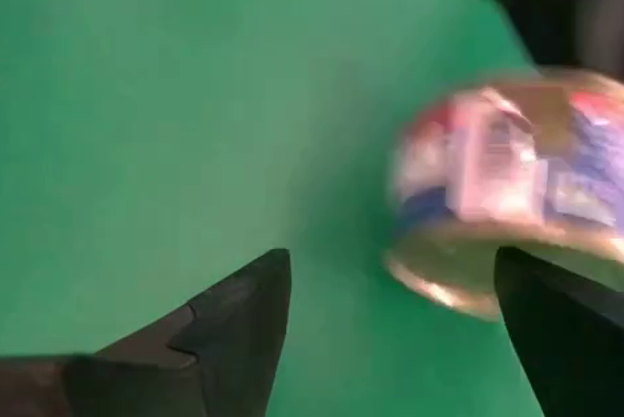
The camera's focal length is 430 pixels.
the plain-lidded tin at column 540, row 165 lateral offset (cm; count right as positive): 3.3
